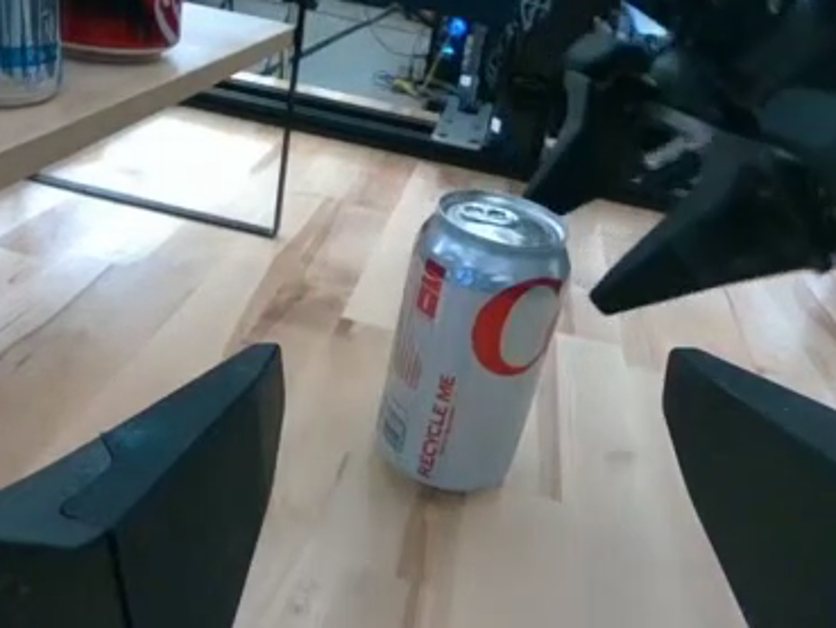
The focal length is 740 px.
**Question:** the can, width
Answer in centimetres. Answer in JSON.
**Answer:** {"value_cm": 6}

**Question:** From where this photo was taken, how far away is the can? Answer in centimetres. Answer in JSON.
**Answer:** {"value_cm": 28}

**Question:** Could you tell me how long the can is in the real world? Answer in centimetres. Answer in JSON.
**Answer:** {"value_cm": 13}

